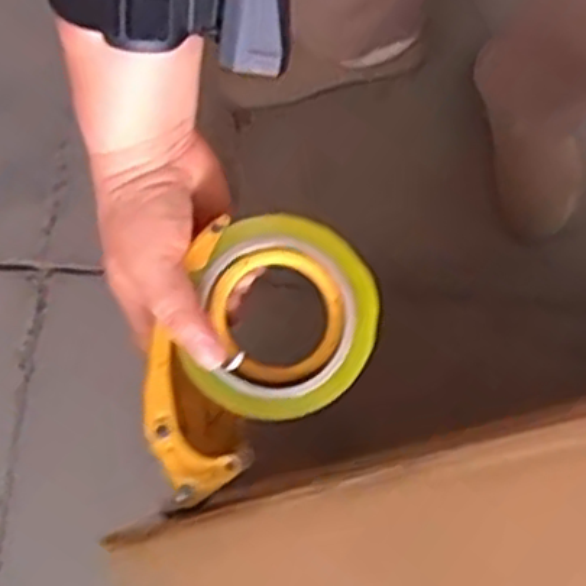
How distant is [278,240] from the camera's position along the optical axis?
47.2cm

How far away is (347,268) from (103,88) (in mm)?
151

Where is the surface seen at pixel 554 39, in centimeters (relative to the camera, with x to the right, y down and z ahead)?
(25.2, -24.2, 84.6)

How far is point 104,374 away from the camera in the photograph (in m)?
0.998

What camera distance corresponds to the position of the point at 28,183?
103.6 cm

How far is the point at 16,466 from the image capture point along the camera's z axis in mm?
951

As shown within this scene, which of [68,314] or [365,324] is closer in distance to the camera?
[365,324]

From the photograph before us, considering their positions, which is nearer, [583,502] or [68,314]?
[583,502]

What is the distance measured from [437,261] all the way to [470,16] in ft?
0.921

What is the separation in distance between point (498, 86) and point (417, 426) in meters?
0.396

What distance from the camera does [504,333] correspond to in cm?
106.1

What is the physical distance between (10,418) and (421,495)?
630 mm

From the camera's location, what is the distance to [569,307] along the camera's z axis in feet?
3.481

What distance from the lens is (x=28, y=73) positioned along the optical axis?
1.076 m

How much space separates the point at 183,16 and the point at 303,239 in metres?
0.127

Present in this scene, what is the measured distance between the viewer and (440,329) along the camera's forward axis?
3.467 ft

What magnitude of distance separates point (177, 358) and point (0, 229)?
625 mm

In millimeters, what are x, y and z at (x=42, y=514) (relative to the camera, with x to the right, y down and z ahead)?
(-264, 236, 947)

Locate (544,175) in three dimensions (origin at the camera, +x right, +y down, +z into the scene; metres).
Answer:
(0.297, -0.137, 1.031)

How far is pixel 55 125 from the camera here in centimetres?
105.2

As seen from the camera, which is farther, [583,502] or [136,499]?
[136,499]
